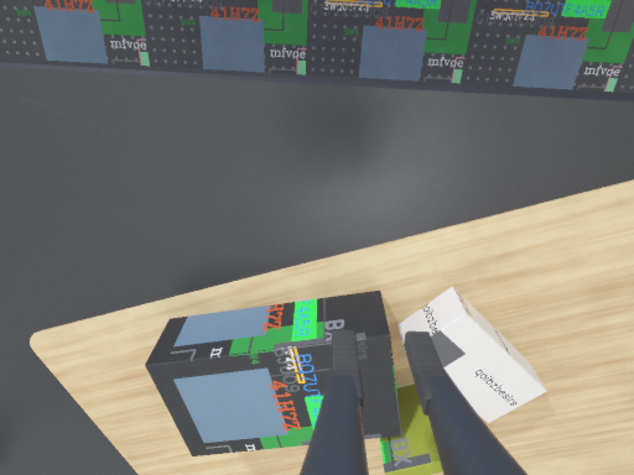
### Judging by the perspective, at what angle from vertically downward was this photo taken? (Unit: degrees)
28

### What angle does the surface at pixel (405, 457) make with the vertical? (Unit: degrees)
0

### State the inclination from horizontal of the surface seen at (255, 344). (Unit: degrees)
90

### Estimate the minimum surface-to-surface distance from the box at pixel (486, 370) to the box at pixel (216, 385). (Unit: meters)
0.009

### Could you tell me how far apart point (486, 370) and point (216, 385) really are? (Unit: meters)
0.178

